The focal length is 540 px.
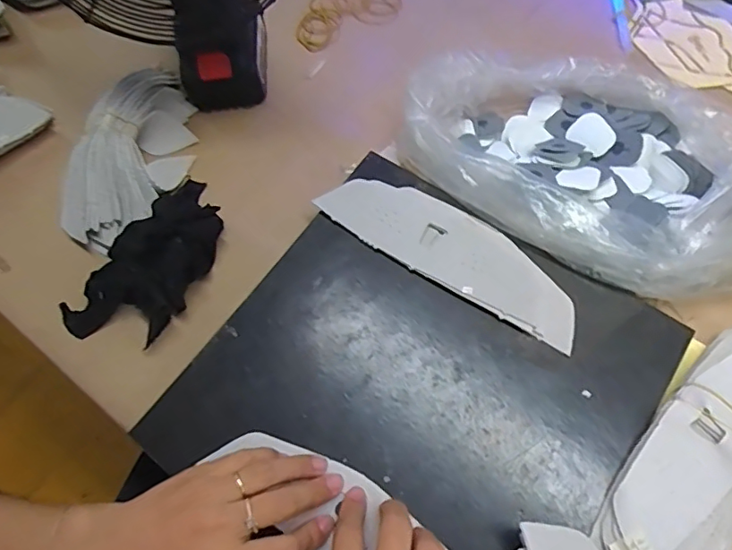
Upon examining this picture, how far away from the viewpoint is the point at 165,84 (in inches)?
20.84

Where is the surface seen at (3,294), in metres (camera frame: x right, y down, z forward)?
(-0.315, 0.017, 0.467)

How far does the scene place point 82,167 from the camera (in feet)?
1.57

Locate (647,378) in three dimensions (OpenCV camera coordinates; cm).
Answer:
(20.1, 7.4, 38.4)

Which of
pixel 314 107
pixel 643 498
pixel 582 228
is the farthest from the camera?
pixel 314 107

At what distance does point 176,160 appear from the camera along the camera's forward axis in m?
0.53

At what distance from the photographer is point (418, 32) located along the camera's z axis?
58.7 centimetres

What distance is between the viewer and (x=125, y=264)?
43.1 centimetres

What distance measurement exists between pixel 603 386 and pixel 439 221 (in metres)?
0.18

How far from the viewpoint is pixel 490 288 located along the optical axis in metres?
0.41

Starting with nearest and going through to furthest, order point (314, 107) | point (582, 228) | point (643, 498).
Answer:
1. point (643, 498)
2. point (582, 228)
3. point (314, 107)

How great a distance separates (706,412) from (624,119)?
26.4 centimetres

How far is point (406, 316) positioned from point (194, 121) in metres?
0.31

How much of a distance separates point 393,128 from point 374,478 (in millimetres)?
328

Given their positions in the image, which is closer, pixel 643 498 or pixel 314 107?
pixel 643 498

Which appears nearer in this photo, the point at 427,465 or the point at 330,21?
the point at 427,465

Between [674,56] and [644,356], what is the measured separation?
0.34 meters

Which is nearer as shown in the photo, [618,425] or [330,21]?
[618,425]

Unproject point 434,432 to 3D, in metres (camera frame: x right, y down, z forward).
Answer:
(0.048, 0.111, 0.378)

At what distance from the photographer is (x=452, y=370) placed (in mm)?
396

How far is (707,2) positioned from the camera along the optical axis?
570mm

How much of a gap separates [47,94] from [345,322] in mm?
456

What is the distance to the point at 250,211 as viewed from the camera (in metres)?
0.49
